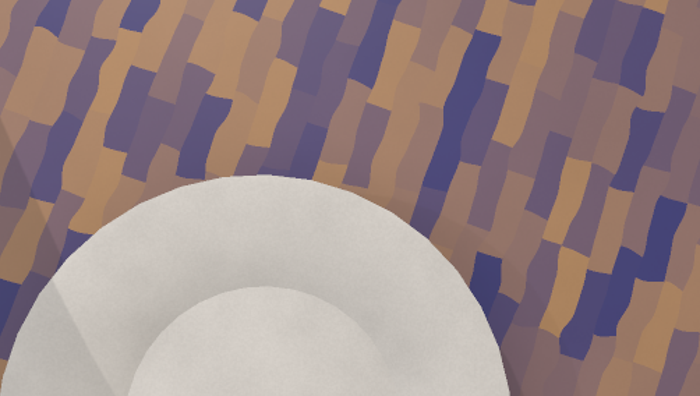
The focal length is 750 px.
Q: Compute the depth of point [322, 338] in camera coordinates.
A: Maybe 0.224 m.
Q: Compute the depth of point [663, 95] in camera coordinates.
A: Maybe 0.233 m.
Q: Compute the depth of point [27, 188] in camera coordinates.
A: Maybe 0.240 m.
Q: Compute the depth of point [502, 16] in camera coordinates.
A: Maybe 0.240 m.
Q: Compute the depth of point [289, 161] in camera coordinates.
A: Maybe 0.237 m.
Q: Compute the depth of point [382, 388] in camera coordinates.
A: Maybe 0.221 m.
